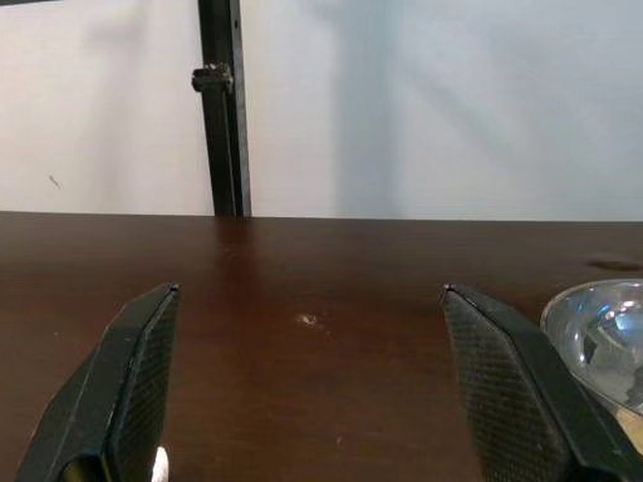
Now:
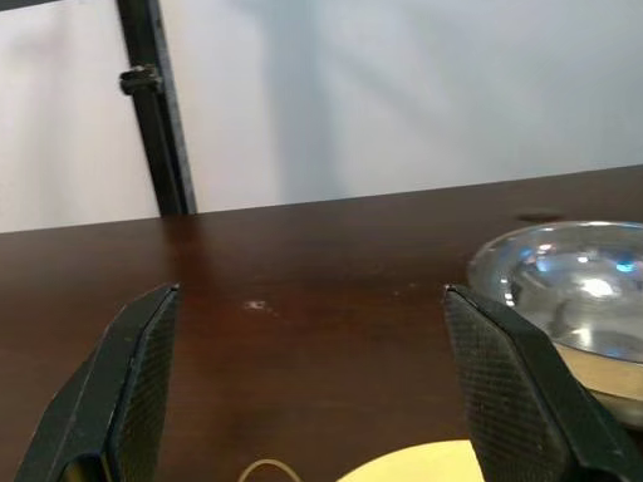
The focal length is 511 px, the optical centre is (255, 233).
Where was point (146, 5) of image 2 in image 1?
[227, 5]
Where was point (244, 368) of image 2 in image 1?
[291, 384]
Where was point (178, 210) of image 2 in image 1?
[234, 211]
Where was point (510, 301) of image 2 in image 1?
[582, 356]
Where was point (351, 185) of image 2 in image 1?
[409, 204]
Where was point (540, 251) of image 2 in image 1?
[621, 308]
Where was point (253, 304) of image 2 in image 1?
[304, 318]
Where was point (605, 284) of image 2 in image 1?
out of view
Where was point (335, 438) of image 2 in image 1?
[382, 473]
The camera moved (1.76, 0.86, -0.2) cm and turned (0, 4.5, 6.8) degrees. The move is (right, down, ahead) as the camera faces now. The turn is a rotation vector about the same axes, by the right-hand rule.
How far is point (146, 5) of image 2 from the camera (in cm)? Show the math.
Same point in image 1: (227, 5)
Lens distortion: small
Without the rotation = (227, 5) rotated by (0, -4.5, -6.8) degrees = (159, 10)
Shift in x = 159 − 146 = 13 px
Pixels from centre = 159 − 255 = -96 px
Depth = (focal length × move right − pixels from centre × move ahead) / shift = (511 × 1.76 − (-96) × (-0.2)) / 13 = (899.36 − 19.2) / 13 = 880.16 / 13 = 67.7 cm
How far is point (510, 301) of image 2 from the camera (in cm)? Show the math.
Same point in image 1: (582, 356)
Lens distortion: small
Without the rotation = (582, 356) rotated by (0, -4.5, -6.8) degrees = (540, 315)
Shift in x = 540 − 510 = 30 px
Pixels from centre = 540 − 255 = 285 px
Depth = (focal length × move right − pixels from centre × move ahead) / shift = (511 × 1.76 − 285 × (-0.2)) / 30 = (899.36 − (-57)) / 30 = 956.36 / 30 = 31.9 cm
